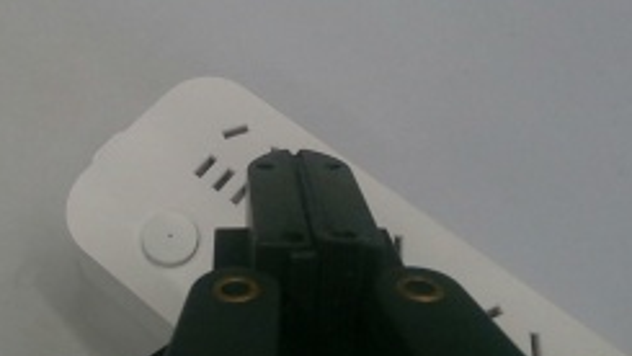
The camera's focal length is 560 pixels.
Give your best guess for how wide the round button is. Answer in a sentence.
The estimated width of the round button is 1.4 centimeters.
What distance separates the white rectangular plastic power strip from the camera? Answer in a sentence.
Relative to the camera, the white rectangular plastic power strip sits at a depth of 15.3 centimeters.
